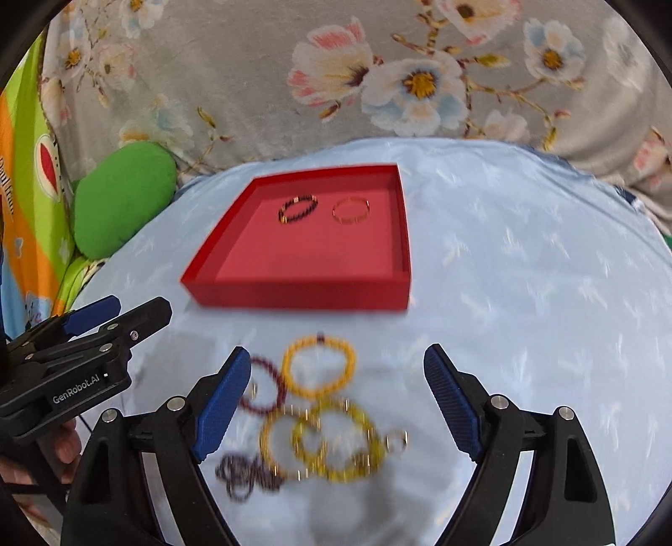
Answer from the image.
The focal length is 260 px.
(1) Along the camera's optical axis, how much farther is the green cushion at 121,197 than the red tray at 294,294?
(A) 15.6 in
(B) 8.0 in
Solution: B
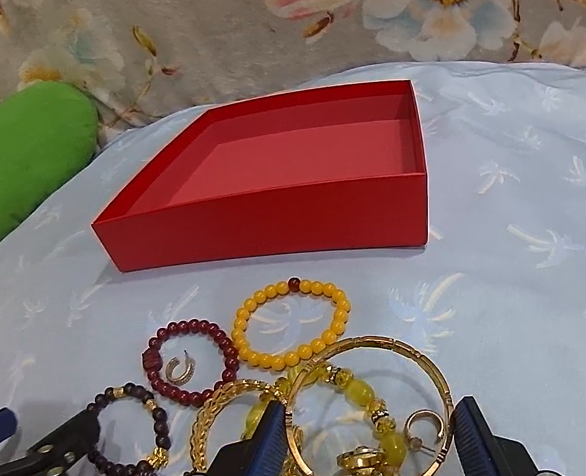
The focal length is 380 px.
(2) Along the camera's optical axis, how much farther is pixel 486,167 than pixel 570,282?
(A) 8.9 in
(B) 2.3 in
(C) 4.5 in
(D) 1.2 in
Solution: C
